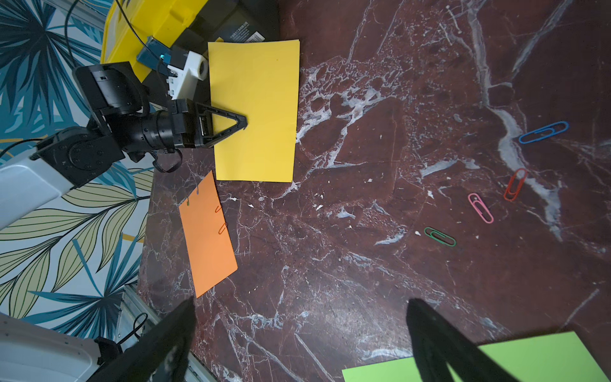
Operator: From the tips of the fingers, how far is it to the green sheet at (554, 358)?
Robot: around 21.8 centimeters
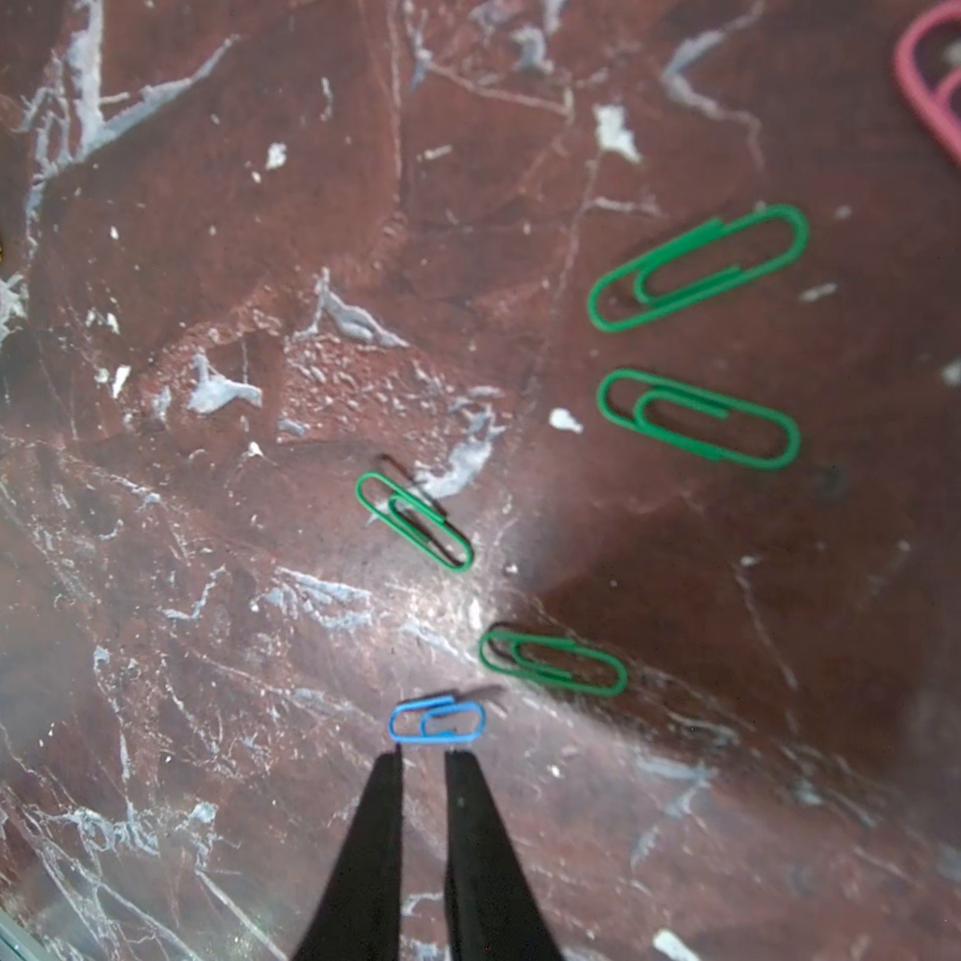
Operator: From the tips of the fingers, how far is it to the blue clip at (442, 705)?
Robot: around 2.7 centimeters
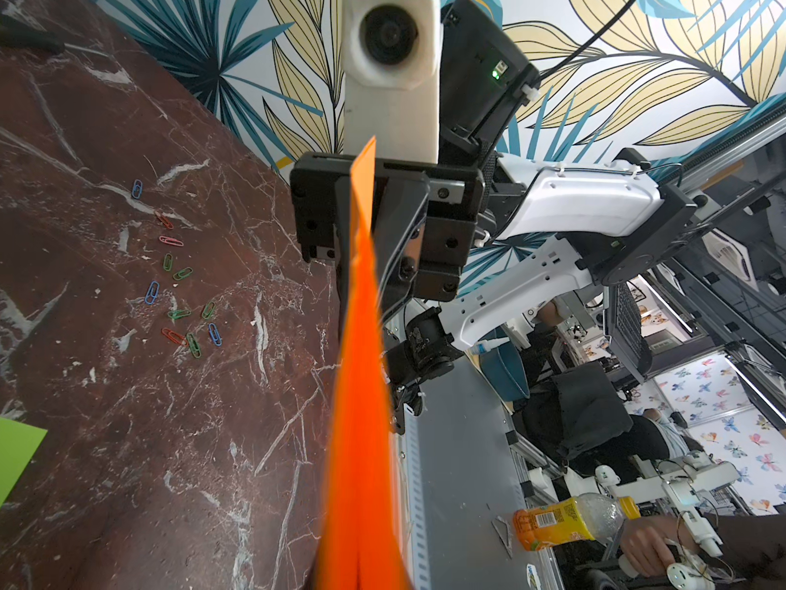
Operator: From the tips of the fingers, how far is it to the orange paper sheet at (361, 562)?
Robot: around 3.2 centimeters
